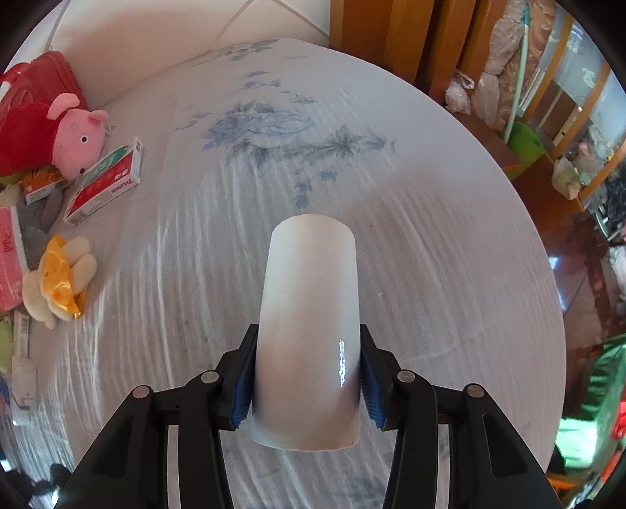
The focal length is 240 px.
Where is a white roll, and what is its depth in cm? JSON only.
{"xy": [309, 333], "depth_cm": 8.9}
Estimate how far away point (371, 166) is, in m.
0.183
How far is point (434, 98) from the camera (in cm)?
49.9
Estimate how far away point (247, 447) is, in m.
0.111
